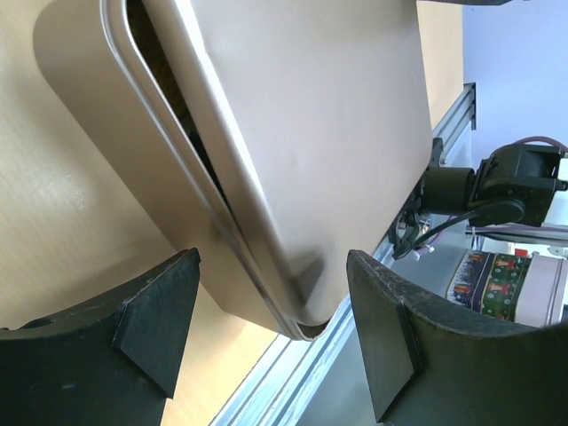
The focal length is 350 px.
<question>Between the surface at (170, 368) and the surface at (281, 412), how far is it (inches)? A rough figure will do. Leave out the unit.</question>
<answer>8</answer>
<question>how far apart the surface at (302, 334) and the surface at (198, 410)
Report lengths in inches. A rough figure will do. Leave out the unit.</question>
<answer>4</answer>
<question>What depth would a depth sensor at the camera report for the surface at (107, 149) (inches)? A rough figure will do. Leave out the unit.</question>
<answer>5</answer>
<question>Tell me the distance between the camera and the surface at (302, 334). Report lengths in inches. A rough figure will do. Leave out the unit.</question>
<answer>7</answer>
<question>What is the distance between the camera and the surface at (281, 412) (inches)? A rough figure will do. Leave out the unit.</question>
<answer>11</answer>
